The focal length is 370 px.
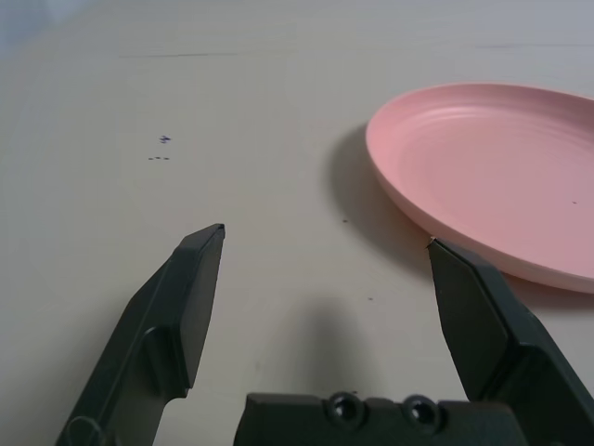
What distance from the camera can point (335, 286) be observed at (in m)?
0.166

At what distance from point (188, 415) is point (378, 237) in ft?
0.379

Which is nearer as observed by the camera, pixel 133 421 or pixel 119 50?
pixel 133 421

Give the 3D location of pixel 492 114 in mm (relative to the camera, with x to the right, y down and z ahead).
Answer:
(138, -78, 257)

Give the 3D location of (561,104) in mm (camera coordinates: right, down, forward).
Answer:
(176, -81, 243)

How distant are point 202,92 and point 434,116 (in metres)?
0.194

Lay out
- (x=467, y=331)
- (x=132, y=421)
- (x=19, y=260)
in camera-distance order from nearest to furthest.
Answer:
(x=132, y=421) < (x=467, y=331) < (x=19, y=260)

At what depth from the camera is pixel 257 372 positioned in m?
0.140

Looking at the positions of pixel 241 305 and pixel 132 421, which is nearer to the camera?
pixel 132 421

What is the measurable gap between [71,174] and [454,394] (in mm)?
254

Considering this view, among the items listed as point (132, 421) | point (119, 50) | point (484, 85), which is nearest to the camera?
point (132, 421)

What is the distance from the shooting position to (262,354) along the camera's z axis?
0.475 feet

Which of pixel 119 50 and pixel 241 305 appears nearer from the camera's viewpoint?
pixel 241 305

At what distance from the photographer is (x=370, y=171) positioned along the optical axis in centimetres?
22.6

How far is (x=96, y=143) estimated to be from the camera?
0.269 meters

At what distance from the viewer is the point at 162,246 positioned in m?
0.189

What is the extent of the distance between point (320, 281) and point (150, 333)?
101 mm

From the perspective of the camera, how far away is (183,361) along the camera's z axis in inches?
3.28

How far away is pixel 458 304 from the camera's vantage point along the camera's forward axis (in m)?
0.103

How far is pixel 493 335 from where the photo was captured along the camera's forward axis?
0.278 feet

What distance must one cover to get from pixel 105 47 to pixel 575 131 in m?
0.463

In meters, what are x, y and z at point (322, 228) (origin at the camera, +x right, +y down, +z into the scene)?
(0.013, 0.001, 0.193)

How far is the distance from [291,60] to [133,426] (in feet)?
1.153
